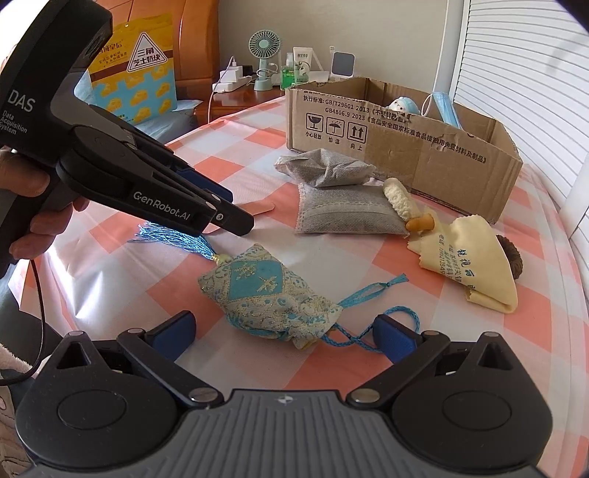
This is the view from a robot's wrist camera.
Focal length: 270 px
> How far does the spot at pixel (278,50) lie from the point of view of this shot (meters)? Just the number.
0.69
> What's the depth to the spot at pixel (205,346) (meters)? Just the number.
0.14
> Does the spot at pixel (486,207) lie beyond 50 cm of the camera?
no
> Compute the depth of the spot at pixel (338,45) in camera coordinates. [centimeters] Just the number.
78
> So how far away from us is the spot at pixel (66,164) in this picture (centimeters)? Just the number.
8
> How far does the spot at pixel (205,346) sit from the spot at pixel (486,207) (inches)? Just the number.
10
